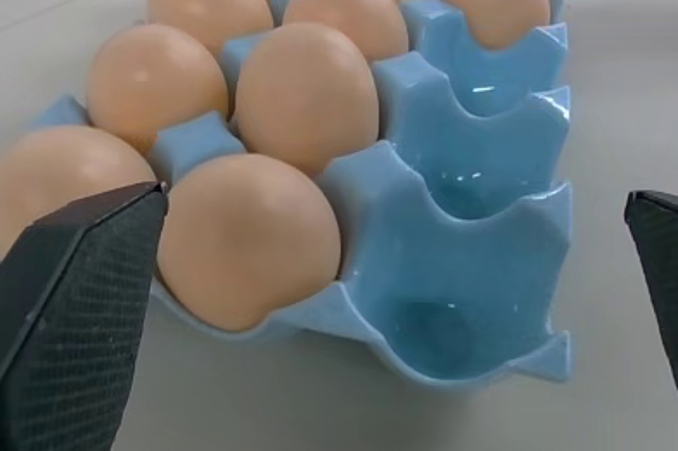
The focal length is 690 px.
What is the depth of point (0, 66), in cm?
26.2
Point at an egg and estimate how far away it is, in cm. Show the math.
Location: (249, 246)
Edges: (165, 279), (322, 194)
Size in pixels = √((322 - 165)² + (279 - 194)²) = 179 px
True size ≈ 3.6 cm
Depth = focal length · true size / size in pixels = 690 · 3.6 / 179 = 13.9 cm
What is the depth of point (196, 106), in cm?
17.8
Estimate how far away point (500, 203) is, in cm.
18.2
